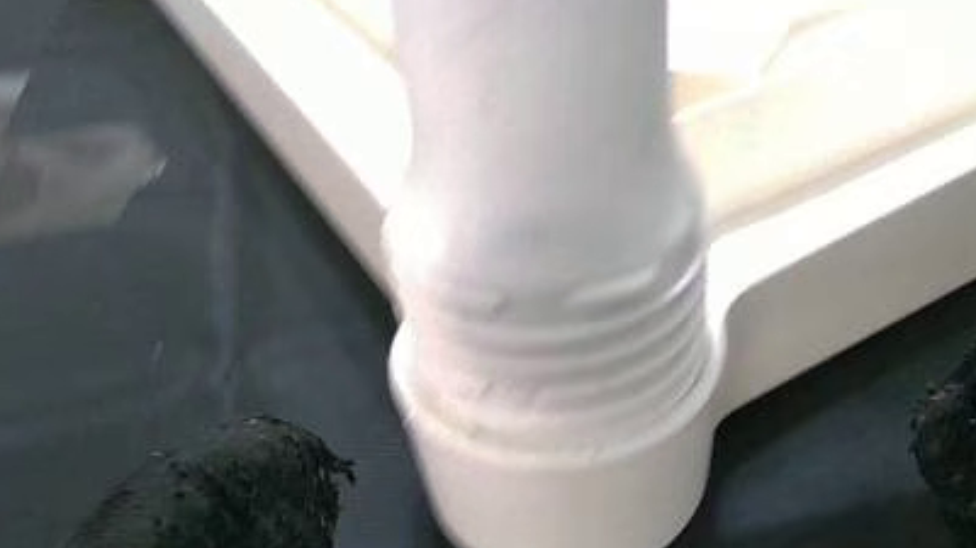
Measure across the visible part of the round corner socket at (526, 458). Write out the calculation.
Actual size ≈ 5.2 cm
Opposite edges: (415, 451), (706, 471)
Size in the image = √((706 - 415)² + (471 - 451)²) = 292 px
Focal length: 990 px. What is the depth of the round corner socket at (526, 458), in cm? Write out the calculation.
Distance from the camera = focal length · actual size / size in the image = 990 · 5.2 / 292 = 17.6 cm
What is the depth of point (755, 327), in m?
0.19
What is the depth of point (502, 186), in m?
0.12
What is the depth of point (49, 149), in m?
0.30
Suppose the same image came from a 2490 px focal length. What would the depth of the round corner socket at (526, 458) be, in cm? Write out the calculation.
Distance from the camera = focal length · actual size / size in the image = 2490 · 5.2 / 292 = 44.3 cm
